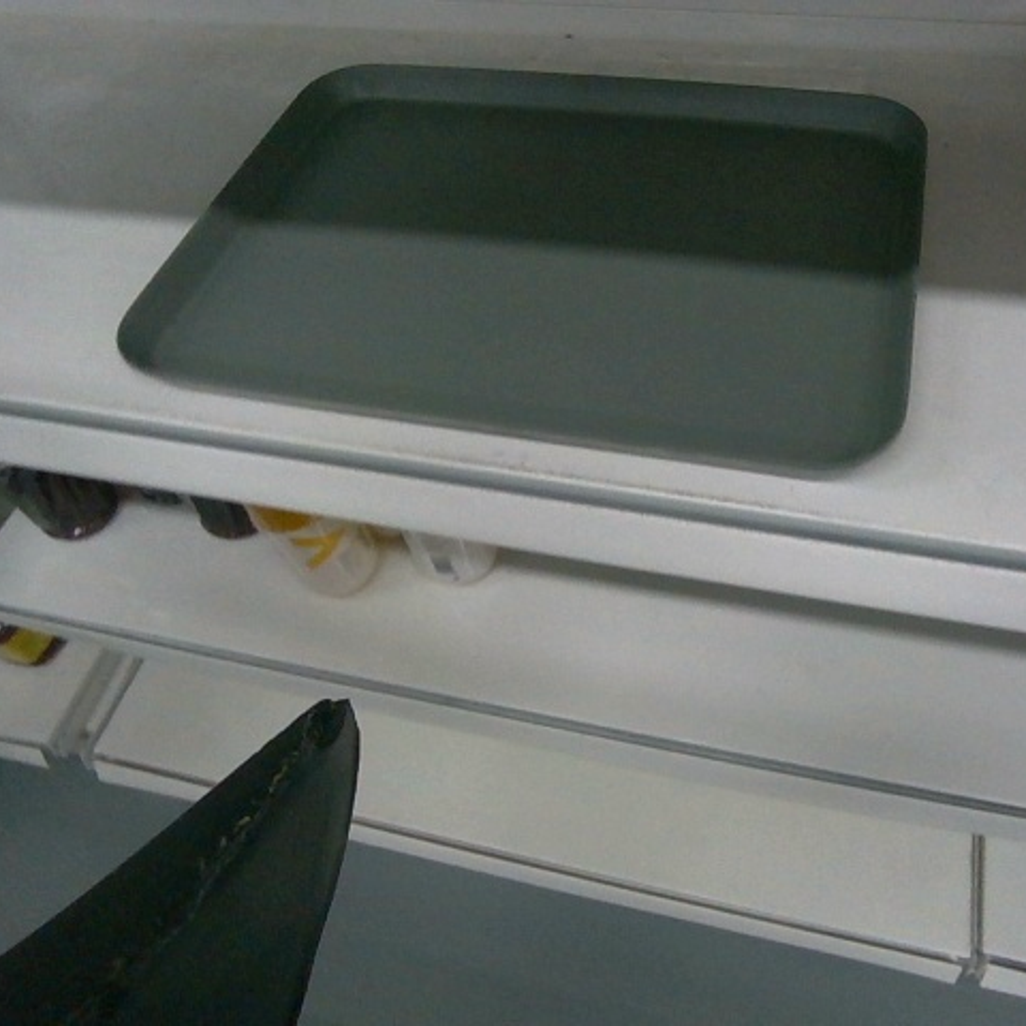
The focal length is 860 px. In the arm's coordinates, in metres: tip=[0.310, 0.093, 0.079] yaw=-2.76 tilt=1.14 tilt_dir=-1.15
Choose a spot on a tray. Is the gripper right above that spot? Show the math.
Tray: at (640, 266)
Spot straight below the gripper: (700, 958)
Gap right in the picture: about -0.019 m
Gap up in the picture: about 0.292 m
Picture right, in the arm's axes = (cos(yaw), sin(yaw)) = (cos(-2.76), sin(-2.76)) = (-0.928, -0.372)
Picture up, in the arm's axes = (-sin(yaw), cos(yaw)) = (0.372, -0.928)
Move = gap right * picture right + gap up * picture up = -0.019 * (-0.928, -0.372) + 0.292 * (0.372, -0.928) = (0.126, -0.264) m
New position = tip + move = (0.310, 0.093) + (0.126, -0.264) = (0.436, -0.171) m
Length of the move = sqrt(0.126^2 + (-0.264)^2) = 0.293 m
Lined up (within 0.02 m)? 0.293 >= 0.02, so no
